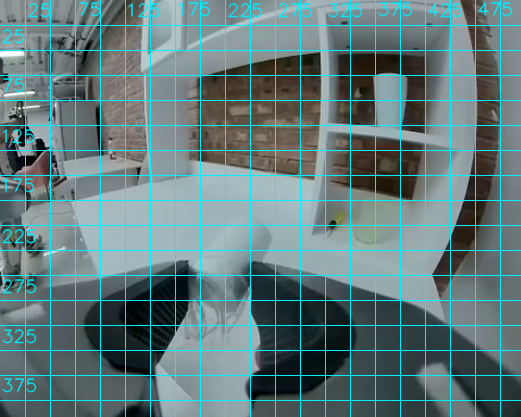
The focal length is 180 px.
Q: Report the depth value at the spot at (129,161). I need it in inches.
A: 48.6 inches.
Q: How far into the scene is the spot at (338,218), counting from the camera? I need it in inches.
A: 18.7 inches.
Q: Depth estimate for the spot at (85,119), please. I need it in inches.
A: 53.6 inches.
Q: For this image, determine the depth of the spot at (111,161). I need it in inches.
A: 46.8 inches.
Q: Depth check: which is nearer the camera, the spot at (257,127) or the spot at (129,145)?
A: The spot at (257,127).
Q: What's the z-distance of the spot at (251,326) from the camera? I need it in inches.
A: 8.6 inches.
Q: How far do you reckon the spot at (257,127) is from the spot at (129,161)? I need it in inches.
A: 49.8 inches.
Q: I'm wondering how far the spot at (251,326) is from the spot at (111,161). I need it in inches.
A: 68.3 inches.
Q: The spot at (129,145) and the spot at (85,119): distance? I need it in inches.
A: 42.7 inches.
